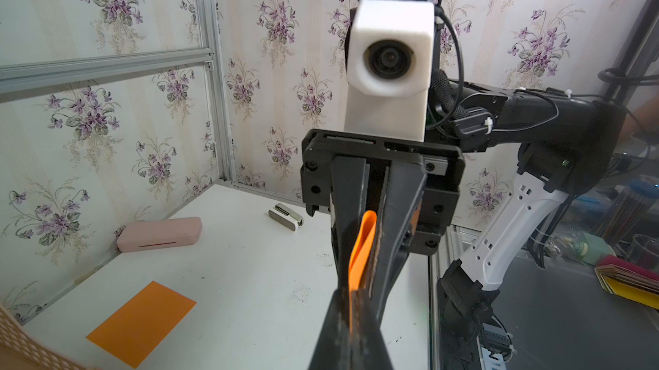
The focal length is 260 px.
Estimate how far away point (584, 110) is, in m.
0.311
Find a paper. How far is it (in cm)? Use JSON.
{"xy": [365, 243], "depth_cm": 10.1}
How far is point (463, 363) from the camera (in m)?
0.463
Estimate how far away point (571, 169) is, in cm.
34.8
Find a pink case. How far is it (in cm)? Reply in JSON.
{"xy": [160, 234], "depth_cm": 61.8}
